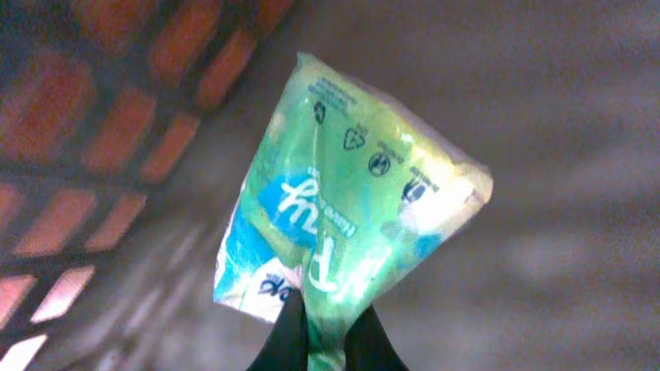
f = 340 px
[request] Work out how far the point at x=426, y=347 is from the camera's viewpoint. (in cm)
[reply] 12.6 centimetres
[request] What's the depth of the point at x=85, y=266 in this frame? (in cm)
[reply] 12.4 centimetres
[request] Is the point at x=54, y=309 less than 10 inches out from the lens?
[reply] yep
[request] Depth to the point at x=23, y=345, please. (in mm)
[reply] 126 millimetres
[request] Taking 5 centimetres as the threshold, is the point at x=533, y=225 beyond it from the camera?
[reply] yep
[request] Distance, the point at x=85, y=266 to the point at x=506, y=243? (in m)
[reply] 0.156 metres
